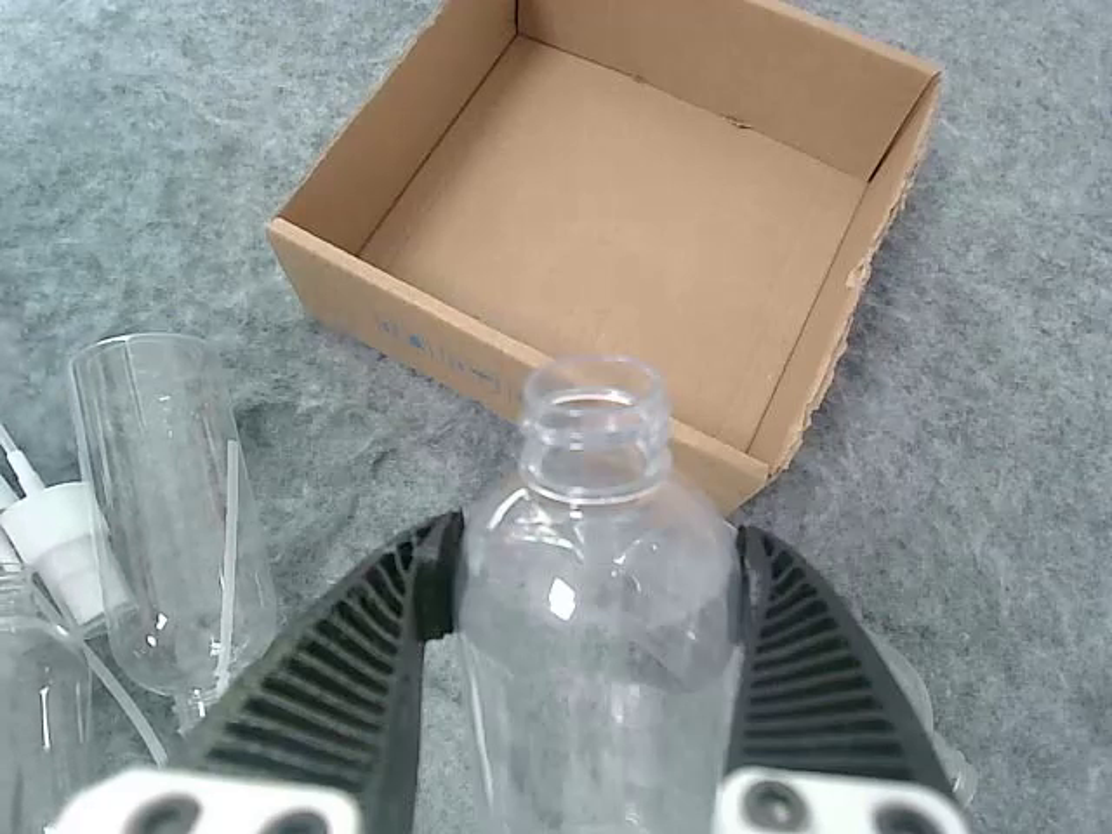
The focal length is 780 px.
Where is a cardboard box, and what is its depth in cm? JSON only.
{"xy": [657, 181], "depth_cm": 30.6}
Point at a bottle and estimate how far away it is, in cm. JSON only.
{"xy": [600, 582], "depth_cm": 12.3}
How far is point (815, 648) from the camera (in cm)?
10.0
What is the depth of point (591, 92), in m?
0.319
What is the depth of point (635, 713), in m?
0.125
